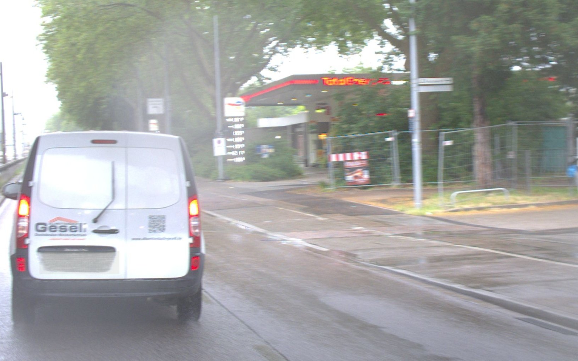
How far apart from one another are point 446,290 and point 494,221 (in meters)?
13.4

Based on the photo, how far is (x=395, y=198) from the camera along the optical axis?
36.5m

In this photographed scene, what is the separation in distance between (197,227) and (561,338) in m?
3.33

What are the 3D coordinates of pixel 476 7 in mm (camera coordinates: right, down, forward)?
(4718, -4318, 30591)

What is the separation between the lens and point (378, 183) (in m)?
42.6

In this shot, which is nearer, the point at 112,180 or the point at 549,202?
the point at 112,180

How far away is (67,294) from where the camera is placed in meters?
10.2

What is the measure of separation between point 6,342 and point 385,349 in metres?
3.18

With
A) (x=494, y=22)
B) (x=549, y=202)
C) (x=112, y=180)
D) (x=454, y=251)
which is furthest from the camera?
(x=549, y=202)

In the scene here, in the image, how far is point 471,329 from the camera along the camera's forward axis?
37.2ft

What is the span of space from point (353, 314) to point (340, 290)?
97.3 inches

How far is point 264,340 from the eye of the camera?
10.6 m

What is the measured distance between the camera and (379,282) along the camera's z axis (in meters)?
15.5

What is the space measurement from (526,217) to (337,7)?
27652 mm

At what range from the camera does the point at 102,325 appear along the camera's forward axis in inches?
427

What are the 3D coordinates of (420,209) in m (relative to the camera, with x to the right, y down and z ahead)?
(3.40, 0.74, 31.43)

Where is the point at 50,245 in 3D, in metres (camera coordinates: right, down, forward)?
(-2.01, 0.54, 10.25)

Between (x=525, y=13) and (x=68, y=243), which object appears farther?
(x=525, y=13)

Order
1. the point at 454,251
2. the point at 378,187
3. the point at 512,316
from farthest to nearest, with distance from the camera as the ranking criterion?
the point at 378,187
the point at 454,251
the point at 512,316

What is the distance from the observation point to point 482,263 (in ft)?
56.6

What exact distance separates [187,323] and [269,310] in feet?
5.43

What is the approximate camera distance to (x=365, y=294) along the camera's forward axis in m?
14.1

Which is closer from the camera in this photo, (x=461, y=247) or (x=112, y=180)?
(x=112, y=180)
